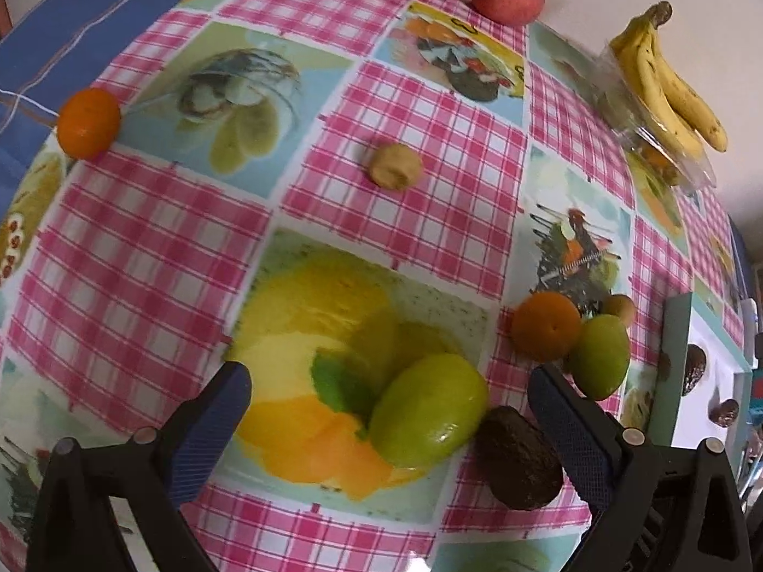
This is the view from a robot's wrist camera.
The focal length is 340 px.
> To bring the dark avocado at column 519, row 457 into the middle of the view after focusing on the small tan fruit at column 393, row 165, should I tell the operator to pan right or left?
Right.
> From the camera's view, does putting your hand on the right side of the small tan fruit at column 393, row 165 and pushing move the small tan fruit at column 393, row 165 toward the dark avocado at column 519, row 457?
No.
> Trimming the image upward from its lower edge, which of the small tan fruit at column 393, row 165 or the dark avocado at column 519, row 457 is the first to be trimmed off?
The dark avocado.
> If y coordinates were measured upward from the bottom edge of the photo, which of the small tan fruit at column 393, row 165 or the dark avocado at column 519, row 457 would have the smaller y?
The dark avocado.
